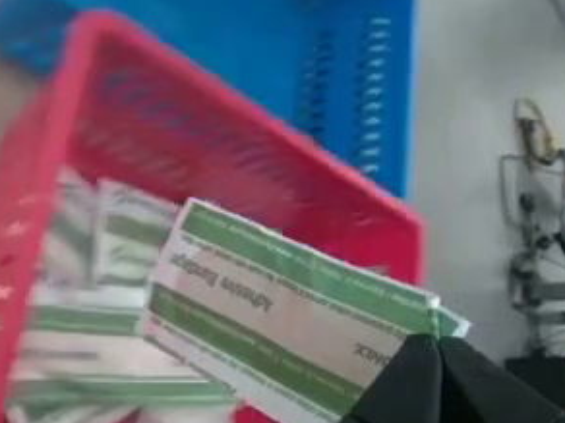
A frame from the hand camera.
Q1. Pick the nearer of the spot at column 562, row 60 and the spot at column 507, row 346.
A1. Between the spot at column 562, row 60 and the spot at column 507, row 346, the one more in the foreground is the spot at column 507, row 346.

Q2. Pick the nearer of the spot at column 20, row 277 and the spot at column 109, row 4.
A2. Between the spot at column 20, row 277 and the spot at column 109, row 4, the one more in the foreground is the spot at column 20, row 277.

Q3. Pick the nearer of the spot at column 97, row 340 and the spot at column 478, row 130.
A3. Between the spot at column 97, row 340 and the spot at column 478, row 130, the one more in the foreground is the spot at column 97, row 340.

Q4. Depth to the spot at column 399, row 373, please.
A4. The distance between the camera and the spot at column 399, row 373 comes out to 3.4 inches.

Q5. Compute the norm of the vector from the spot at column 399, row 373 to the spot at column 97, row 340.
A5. Taking depth into account, the spot at column 399, row 373 and the spot at column 97, row 340 are 4.9 inches apart.

